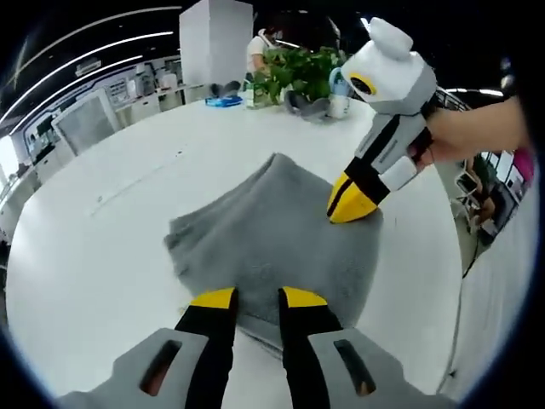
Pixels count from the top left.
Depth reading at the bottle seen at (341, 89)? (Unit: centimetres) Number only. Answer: 51.5
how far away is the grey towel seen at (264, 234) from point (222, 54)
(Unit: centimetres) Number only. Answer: 351.0
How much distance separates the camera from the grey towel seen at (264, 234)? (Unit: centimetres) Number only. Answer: 15.8
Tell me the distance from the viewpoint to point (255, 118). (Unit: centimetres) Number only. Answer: 52.9
